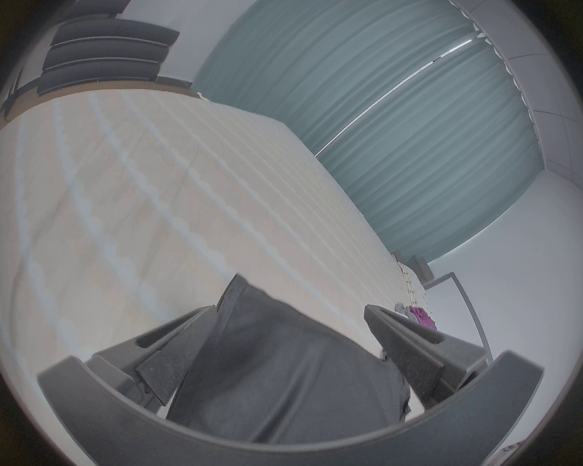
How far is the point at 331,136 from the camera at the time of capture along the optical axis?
118.0 cm

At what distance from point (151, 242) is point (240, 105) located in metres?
1.71

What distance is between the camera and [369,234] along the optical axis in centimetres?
92.7

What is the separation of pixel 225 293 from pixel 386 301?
0.61 metres

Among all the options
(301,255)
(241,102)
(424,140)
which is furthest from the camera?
(241,102)

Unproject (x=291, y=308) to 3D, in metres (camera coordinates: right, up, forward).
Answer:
(0.000, -0.102, 0.201)

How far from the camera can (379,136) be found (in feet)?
3.52

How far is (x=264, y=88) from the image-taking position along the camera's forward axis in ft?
3.62

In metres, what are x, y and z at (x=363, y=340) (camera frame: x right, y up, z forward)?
(0.159, -0.236, 0.288)

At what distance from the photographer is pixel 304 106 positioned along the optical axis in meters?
1.11

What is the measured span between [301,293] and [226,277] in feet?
0.40

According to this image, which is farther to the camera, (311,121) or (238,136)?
(311,121)

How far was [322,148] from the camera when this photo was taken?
49.34 inches

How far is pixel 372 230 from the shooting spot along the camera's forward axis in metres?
1.11

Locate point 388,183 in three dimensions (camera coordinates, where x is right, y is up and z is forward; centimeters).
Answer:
(86.3, 44.7, 123.5)

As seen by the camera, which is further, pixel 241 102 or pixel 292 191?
pixel 241 102

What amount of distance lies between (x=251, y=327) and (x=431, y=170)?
1.69 metres

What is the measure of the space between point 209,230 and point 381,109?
4.924 feet

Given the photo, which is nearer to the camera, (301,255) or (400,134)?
(301,255)

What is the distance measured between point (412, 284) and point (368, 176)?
0.98 metres

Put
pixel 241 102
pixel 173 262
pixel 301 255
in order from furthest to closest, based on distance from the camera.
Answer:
pixel 241 102 → pixel 301 255 → pixel 173 262

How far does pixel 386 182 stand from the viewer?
124.1cm

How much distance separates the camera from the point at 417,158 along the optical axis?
104.4 centimetres
